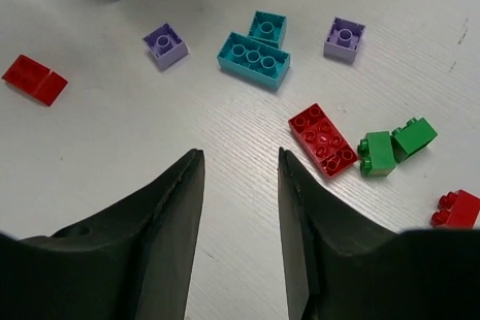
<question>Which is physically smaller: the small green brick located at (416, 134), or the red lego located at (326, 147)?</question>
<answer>The small green brick.</answer>
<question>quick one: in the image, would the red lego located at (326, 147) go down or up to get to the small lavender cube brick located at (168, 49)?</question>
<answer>Up.</answer>
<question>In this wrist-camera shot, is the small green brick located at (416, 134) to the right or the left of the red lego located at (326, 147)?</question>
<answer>Right.</answer>
